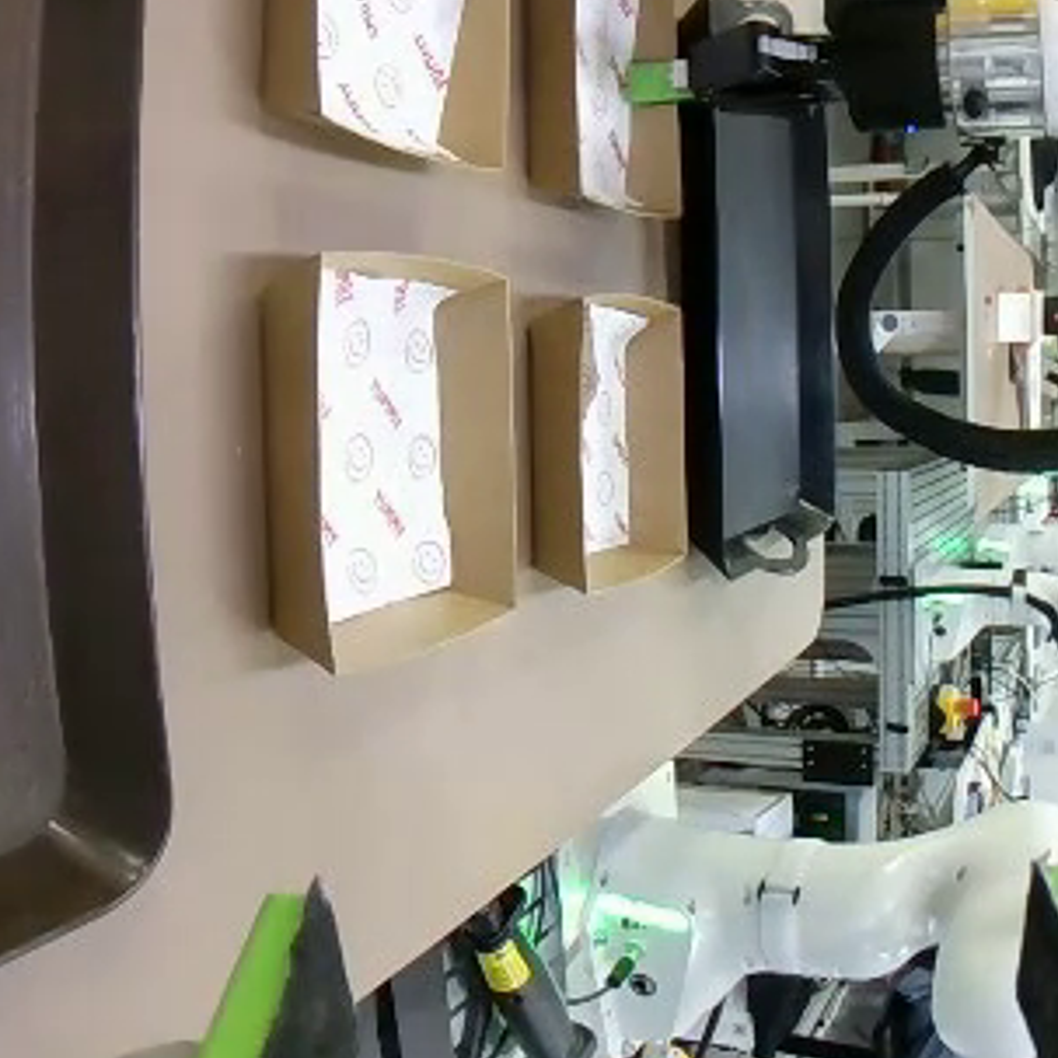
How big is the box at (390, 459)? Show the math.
True span ≈ 15.5 cm
Endpoints: (384, 255), (396, 660)
Span in pixels = √((396 − 384)² + (660 − 255)²) = 405 px
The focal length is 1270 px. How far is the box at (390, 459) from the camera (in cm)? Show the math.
Distance = focal length × true span ÷ span in pixels = 1270 × 15.5 ÷ 405 = 48.6 cm
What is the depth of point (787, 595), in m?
1.013
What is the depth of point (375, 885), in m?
0.481
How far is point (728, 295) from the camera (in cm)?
85.8
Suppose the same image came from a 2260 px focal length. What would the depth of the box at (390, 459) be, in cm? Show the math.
Distance = focal length × true span ÷ span in pixels = 2260 × 15.5 ÷ 405 = 86.5 cm
